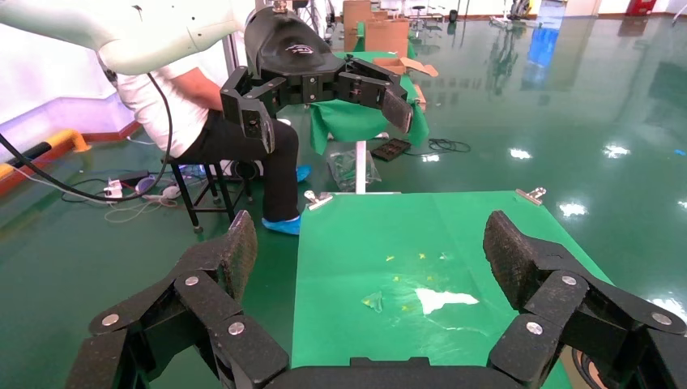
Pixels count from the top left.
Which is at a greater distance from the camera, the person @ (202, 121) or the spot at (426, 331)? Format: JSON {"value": "person @ (202, 121)"}
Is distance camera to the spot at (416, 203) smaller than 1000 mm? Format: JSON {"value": true}
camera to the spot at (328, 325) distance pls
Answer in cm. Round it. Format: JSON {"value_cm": 58}
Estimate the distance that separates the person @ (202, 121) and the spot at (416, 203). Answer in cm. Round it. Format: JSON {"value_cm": 71}
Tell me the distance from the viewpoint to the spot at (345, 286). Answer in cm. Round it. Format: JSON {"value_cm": 65}
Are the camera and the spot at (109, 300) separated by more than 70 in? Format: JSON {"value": false}
